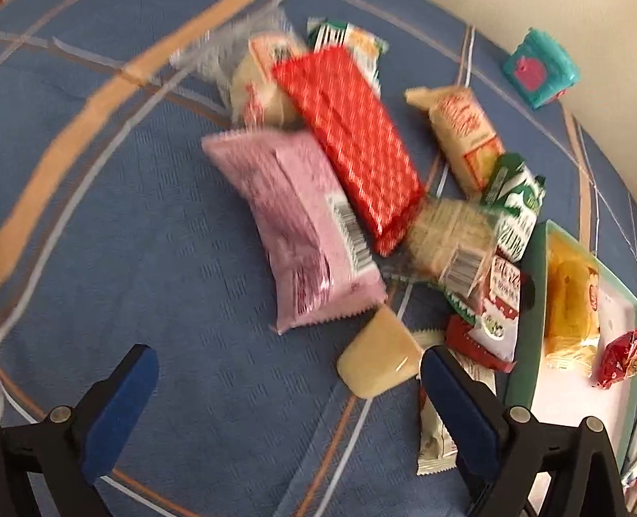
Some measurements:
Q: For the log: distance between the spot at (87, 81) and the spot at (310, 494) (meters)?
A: approx 0.310 meters
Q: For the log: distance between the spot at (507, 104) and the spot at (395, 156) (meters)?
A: approx 0.221 meters
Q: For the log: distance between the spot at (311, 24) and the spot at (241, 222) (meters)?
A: approx 0.177 meters
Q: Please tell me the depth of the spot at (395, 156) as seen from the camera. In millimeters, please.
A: Somewhere near 180 millimeters.
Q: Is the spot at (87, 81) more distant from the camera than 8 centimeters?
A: Yep
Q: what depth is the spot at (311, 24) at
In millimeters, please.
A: That's 201 millimeters.
